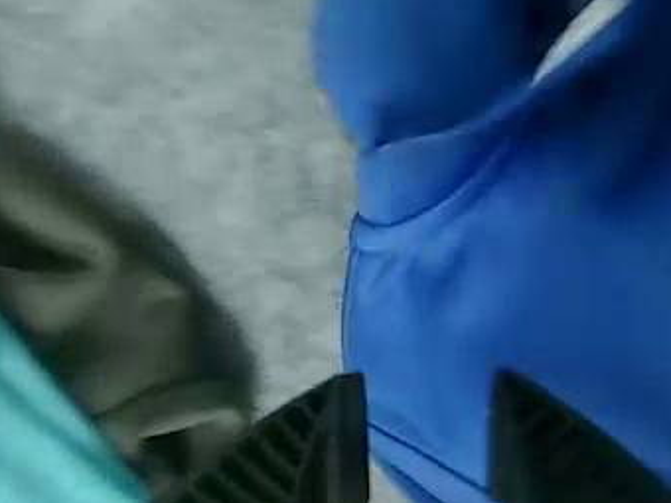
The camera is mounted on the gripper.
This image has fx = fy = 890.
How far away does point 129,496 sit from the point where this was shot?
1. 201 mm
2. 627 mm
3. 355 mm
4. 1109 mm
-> 1.
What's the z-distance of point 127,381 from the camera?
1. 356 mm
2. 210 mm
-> 2.
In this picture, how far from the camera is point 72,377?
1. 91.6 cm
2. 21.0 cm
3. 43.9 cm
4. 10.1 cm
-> 2.
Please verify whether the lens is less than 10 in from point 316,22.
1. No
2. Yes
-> 2.
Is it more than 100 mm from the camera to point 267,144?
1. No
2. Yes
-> 2.
